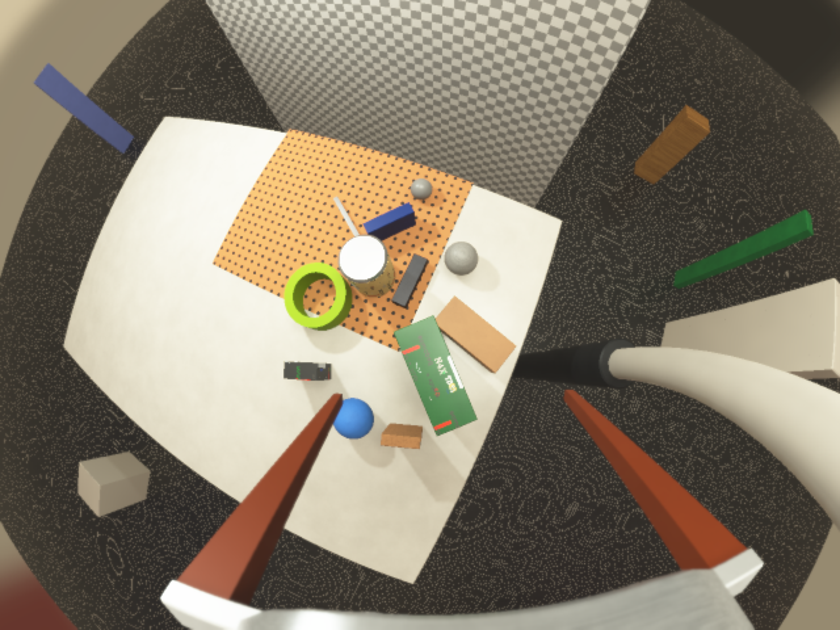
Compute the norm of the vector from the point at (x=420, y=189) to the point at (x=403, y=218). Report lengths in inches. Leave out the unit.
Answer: 2.7
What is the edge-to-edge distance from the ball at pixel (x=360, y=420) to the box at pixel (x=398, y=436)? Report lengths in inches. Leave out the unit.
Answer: 0.9
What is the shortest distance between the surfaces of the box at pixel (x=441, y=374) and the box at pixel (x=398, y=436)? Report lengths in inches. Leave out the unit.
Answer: 1.2
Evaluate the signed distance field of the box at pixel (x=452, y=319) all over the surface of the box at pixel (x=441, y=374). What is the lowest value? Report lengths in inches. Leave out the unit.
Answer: 0.4
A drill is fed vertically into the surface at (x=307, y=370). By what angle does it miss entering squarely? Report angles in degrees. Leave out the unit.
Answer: 0
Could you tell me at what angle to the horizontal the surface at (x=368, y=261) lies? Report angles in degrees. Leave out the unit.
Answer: 0
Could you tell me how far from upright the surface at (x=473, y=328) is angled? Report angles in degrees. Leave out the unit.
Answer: 90
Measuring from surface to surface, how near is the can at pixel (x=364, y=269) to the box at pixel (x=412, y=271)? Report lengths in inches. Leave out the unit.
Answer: 0.5
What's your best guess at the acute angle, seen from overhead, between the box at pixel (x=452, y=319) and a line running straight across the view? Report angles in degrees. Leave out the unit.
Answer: 40
